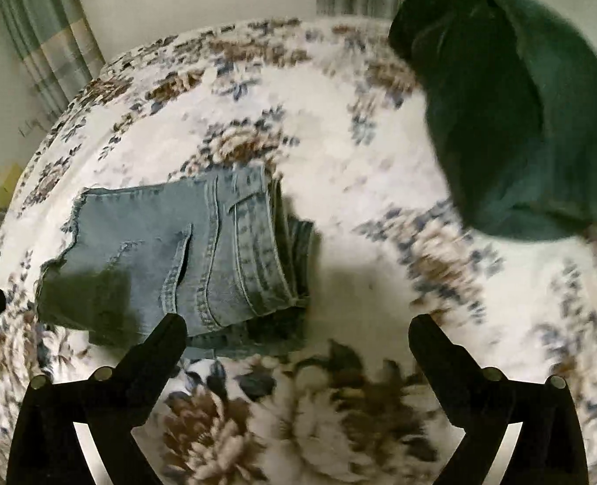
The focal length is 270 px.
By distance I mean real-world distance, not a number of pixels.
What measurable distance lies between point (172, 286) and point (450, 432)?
0.398 meters

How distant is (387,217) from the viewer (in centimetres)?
41.4

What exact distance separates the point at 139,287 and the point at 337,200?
317mm

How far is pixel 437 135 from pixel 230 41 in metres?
0.779

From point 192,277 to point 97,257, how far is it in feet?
0.515

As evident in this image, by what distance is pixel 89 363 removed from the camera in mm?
291

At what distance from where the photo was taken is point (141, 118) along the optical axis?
561mm

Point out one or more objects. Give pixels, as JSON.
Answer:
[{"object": "dark green cloth", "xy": [517, 116]}]

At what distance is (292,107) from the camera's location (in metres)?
0.526

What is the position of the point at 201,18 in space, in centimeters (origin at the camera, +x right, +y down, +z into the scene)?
(-50.5, -116.7, 97.3)

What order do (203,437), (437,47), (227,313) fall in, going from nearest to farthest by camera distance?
(227,313) → (203,437) → (437,47)

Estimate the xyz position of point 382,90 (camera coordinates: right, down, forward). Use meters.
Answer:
(0.202, -0.364, 0.549)

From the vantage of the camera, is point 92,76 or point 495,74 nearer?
point 495,74

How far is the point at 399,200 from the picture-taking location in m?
0.427

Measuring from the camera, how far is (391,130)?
0.491 metres

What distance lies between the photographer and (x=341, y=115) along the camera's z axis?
0.511 meters

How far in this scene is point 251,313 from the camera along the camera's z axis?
0.225 m

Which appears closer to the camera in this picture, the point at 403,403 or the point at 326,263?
the point at 403,403
